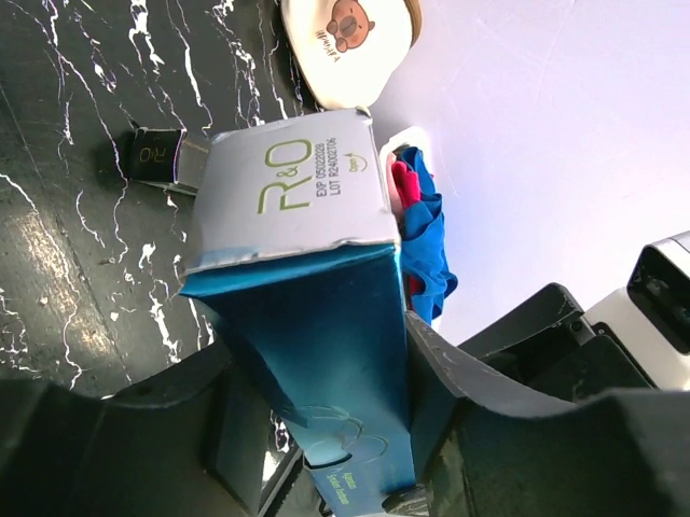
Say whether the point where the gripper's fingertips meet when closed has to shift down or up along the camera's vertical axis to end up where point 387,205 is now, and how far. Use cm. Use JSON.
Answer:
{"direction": "up", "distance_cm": 3.0}

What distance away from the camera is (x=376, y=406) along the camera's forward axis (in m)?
0.111

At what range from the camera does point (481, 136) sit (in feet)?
2.267

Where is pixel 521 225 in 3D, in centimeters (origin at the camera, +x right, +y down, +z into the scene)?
(30.3, -6.4, 72.6)

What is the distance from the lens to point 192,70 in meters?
0.372

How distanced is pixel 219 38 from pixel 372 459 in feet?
1.355

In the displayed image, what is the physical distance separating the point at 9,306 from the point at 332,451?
0.725 feet

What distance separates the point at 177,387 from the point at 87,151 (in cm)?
27.2

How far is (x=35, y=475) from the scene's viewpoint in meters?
0.032

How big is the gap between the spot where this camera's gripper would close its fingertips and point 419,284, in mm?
461

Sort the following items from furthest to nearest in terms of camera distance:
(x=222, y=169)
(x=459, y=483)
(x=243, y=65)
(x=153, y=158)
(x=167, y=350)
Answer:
(x=243, y=65)
(x=167, y=350)
(x=153, y=158)
(x=222, y=169)
(x=459, y=483)

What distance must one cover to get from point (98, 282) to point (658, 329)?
334 millimetres

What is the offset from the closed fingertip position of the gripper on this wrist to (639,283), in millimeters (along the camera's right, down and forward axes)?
(147, -9, 57)

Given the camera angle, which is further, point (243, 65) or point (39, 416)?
point (243, 65)

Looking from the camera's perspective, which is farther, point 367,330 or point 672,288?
point 672,288

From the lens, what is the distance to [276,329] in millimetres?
83

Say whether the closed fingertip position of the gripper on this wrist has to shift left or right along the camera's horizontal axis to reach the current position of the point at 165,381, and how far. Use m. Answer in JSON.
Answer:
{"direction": "left", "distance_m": 0.032}

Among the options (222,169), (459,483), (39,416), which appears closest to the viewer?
(39,416)

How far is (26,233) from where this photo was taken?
247mm

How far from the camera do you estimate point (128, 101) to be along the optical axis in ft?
1.027

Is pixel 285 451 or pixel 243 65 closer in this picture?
pixel 243 65

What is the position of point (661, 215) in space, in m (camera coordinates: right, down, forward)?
(0.485, -0.072, 0.641)

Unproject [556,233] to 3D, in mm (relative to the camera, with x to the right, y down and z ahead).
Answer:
(357, -50, 709)

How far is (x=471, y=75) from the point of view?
66.0 cm

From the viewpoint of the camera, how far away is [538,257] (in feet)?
2.420

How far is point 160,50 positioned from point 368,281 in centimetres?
35.5

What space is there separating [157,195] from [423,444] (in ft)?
1.012
